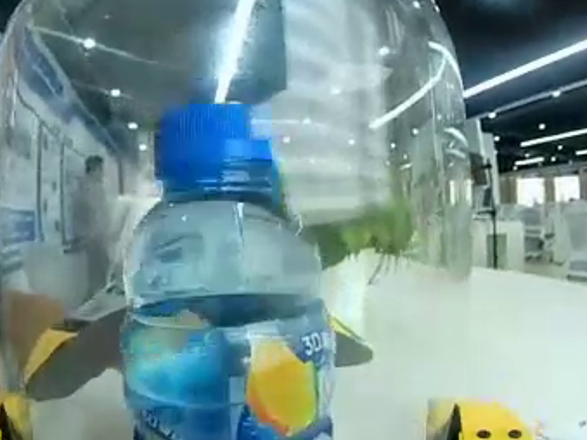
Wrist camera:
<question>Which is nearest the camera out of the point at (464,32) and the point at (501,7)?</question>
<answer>point at (501,7)</answer>
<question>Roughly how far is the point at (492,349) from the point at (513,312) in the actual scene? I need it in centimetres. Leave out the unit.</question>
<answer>20</answer>
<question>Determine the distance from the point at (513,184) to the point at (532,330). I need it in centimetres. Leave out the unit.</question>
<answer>530</answer>
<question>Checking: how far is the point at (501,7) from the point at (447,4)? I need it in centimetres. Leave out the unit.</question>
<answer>54</answer>
